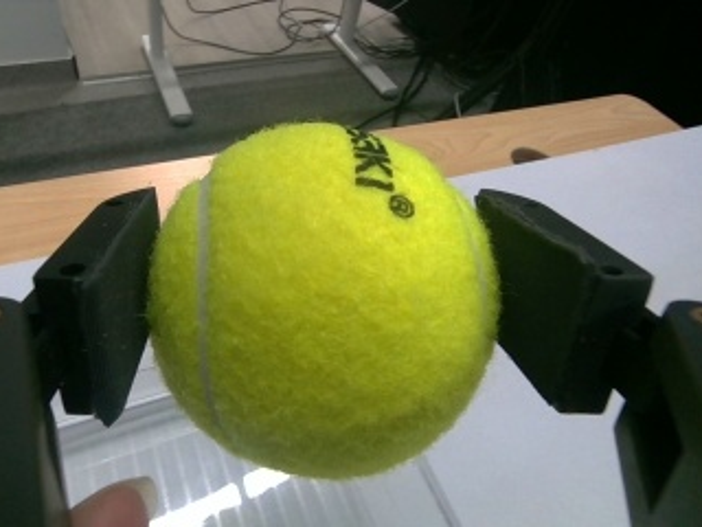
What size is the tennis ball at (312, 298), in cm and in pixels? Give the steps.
True size: about 6.6 cm
Edges: (155, 253), (490, 349)
Apparent size = sqrt((490 - 155)^2 + (349 - 253)^2) = 348 px
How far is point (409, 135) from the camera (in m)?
0.489
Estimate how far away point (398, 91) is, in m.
1.786
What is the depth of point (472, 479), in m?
0.252
